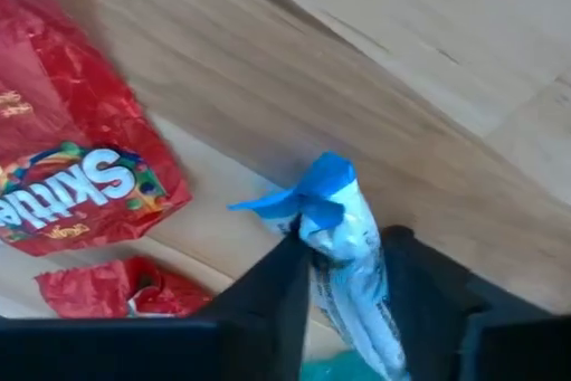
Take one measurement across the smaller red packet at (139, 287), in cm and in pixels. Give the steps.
Actual span ≈ 5.4 cm
Edges: (40, 289), (200, 286)
Apparent span = sqrt((200 - 40)^2 + (289 - 286)^2) = 160 px
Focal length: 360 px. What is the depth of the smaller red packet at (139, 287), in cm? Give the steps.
Distance from the camera = focal length * actual span / apparent span = 360 * 5.4 / 160 = 12.2 cm
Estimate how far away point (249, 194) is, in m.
0.099
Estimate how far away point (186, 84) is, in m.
0.080
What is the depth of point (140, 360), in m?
0.035
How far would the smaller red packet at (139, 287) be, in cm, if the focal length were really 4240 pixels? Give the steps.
Distance from the camera = focal length * actual span / apparent span = 4240 * 5.4 / 160 = 143.1 cm
